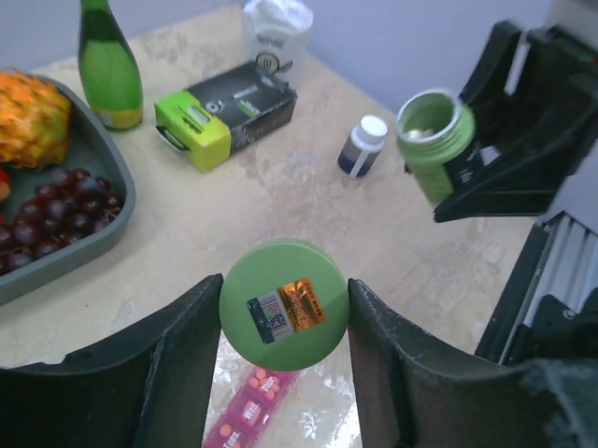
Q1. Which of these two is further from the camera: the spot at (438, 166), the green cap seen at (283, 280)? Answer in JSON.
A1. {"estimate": "spot at (438, 166)"}

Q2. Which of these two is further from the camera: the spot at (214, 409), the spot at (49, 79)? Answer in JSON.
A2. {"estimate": "spot at (49, 79)"}

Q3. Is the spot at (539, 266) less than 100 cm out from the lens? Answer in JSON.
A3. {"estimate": true}

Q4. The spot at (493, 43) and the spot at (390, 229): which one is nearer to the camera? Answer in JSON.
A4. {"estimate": "spot at (493, 43)"}

